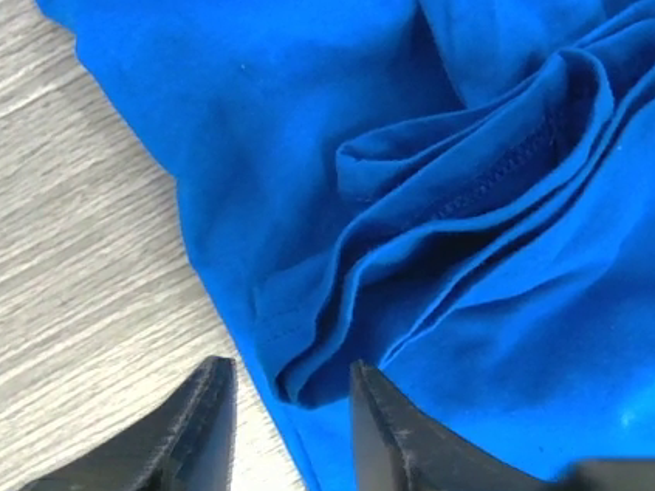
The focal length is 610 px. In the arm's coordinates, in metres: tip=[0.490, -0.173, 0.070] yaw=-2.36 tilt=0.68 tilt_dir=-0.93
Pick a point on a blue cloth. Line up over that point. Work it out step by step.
Blue cloth: pixel (480, 158)
Going straight down, the gripper lands at: (287, 358)
Error right in the image ≈ 0.049 m
Error up in the image ≈ 0.050 m
Image right, in the arm's axes = (cos(yaw), sin(yaw)) = (cos(-2.36), sin(-2.36)) = (-0.710, -0.704)
Image up, in the arm's axes = (-sin(yaw), cos(yaw)) = (0.704, -0.710)
Move = error right · image right + error up · image up = 0.049 · (-0.710, -0.704) + 0.050 · (0.704, -0.710) = (0.000, -0.070) m
New position = tip + move = (0.490, -0.173) + (0.000, -0.070) = (0.490, -0.243) m
Length of the move = √(0.000² + (-0.070)²) = 0.070 m
Already lined up (within 0.02 m)? 0.070 ≥ 0.02, so no
